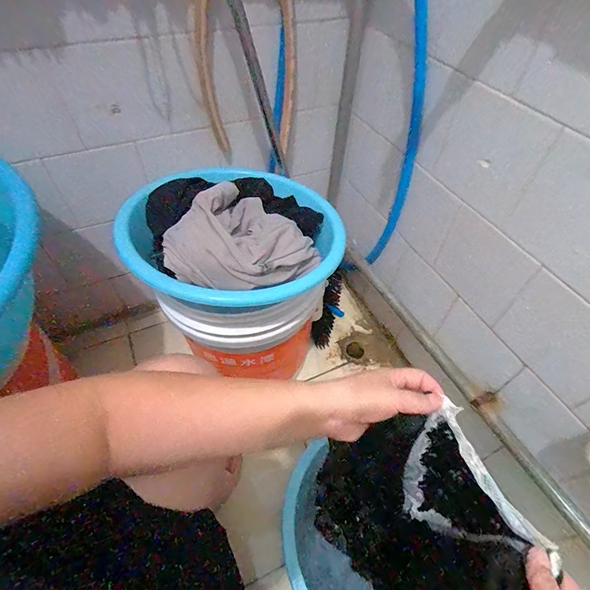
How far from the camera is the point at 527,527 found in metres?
0.301

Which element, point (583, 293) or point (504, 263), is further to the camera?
point (504, 263)

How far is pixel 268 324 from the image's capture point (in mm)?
541

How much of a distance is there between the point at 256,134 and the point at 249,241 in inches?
15.02

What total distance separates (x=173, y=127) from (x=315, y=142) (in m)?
0.298

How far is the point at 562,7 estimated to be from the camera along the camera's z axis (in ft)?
1.146

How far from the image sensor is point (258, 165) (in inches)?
30.78

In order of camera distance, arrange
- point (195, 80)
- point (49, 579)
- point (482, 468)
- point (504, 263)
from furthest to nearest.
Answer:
1. point (195, 80)
2. point (504, 263)
3. point (482, 468)
4. point (49, 579)

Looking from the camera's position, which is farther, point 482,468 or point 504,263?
point 504,263

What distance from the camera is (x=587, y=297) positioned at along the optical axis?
416 mm

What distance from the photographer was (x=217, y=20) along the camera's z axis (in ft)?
1.806

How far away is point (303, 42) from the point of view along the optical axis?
2.005 feet

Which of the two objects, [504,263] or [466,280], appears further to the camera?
[466,280]

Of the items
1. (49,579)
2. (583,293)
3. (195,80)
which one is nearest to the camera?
(49,579)

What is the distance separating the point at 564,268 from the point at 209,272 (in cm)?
44.7

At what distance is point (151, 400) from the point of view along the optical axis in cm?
31.6

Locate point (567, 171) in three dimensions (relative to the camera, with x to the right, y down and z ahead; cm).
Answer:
(31.2, -14.2, 40.0)

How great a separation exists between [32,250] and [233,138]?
17.89 inches

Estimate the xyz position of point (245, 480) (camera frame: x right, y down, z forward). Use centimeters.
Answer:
(-10.4, 39.1, 73.7)

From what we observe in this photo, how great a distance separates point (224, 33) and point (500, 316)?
637 millimetres

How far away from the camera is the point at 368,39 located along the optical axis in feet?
1.972

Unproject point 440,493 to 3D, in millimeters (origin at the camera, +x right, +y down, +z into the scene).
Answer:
(175, 239, 421)

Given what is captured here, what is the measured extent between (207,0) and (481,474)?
0.707m
